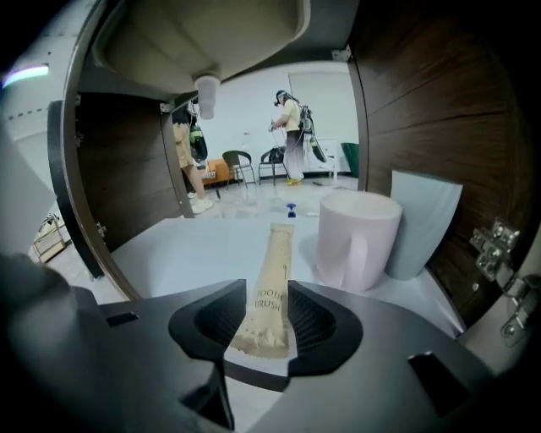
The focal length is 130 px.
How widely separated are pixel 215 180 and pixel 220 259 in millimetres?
2852

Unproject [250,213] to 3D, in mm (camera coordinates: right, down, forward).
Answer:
(-147, -37, 1066)

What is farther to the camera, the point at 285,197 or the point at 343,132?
the point at 343,132

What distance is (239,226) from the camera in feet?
1.039

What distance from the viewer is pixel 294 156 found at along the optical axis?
5.906 ft

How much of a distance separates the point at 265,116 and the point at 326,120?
1.387m

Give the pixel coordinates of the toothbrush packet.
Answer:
(272, 279)

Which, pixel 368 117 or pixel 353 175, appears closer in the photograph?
pixel 368 117

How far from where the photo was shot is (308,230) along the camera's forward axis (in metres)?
0.256

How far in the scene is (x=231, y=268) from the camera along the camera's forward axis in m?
0.195

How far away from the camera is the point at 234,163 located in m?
2.059

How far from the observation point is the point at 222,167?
2607mm

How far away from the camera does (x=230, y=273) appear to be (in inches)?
7.29

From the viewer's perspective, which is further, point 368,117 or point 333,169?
point 333,169

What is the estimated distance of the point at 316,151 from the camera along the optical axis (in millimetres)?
1704

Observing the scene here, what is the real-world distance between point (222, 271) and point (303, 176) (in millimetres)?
1962

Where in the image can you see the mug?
(360, 238)

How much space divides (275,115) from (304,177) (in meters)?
1.571

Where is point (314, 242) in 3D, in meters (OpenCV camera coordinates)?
(0.082, 0.044, 0.220)
